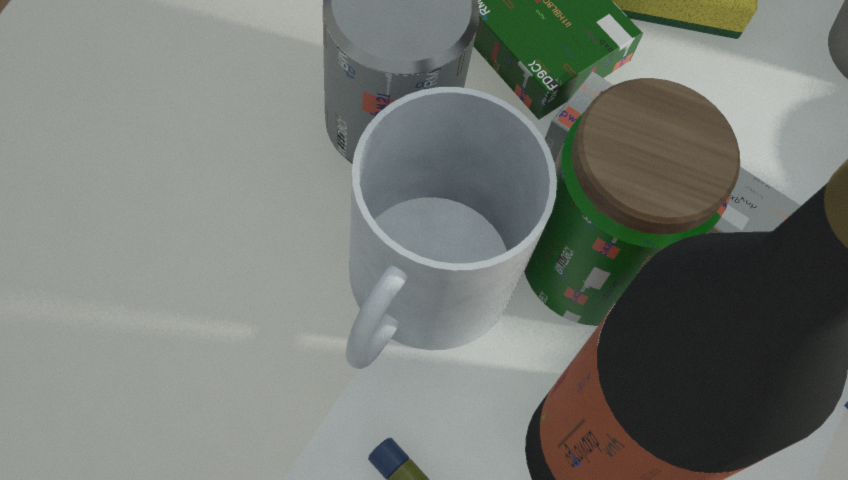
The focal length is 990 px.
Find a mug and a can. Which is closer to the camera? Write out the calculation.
Mug: pixel (443, 208), depth ≈ 54.1 cm
Can: pixel (389, 57), depth ≈ 45.2 cm
Compare the depths: 45.2 < 54.1
Answer: can
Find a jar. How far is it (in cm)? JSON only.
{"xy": [630, 192], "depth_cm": 41.1}
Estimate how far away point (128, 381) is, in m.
0.494
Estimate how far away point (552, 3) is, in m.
0.571
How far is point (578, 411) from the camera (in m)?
0.388
